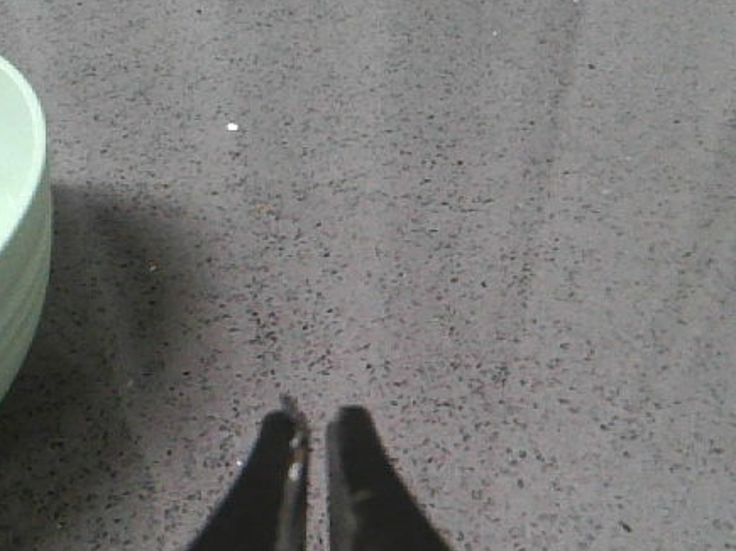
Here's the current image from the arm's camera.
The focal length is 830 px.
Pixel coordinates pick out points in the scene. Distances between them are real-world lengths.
- How distant is pixel (256, 141) from pixel (510, 267)?
- 0.138 meters
- Guess how far pixel (444, 34) is from the lens.
- 0.464 meters
- What's the distance from my viewpoint to pixel (359, 300)?
- 0.317 meters
- How do pixel (29, 39) and pixel (510, 267) compare, which is closer to the camera?
- Pixel (510, 267)
- From the camera's point of view, which is nearer: pixel (207, 435) or pixel (445, 227)?
- Pixel (207, 435)
- Tell me the distance between pixel (29, 39) and pixel (445, 227).
- 0.277 meters
